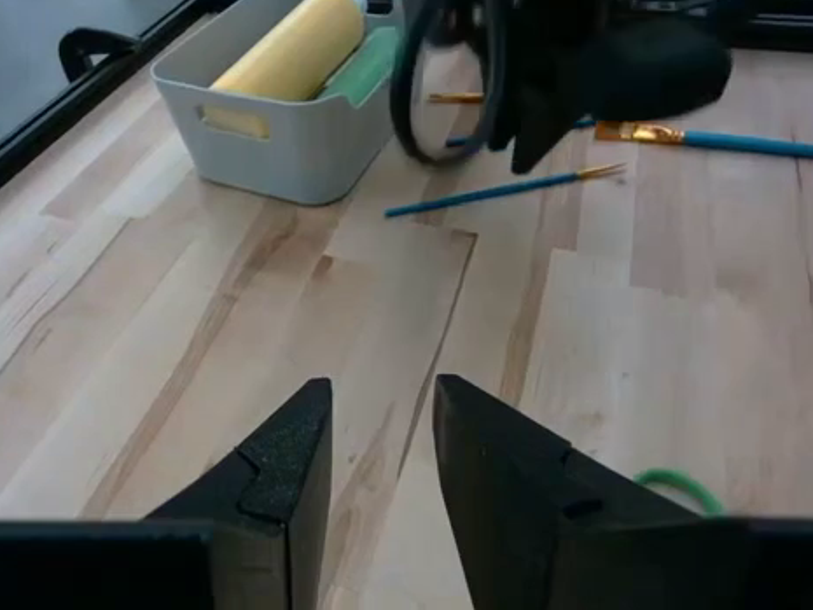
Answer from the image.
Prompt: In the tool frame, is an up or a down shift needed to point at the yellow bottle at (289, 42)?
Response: up

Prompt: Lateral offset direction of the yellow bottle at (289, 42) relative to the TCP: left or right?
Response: left

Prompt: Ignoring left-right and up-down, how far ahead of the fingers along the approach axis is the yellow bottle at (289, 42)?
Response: 12.4 in

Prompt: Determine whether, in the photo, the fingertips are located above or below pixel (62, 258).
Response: below

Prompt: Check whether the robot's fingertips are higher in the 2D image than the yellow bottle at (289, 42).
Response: no

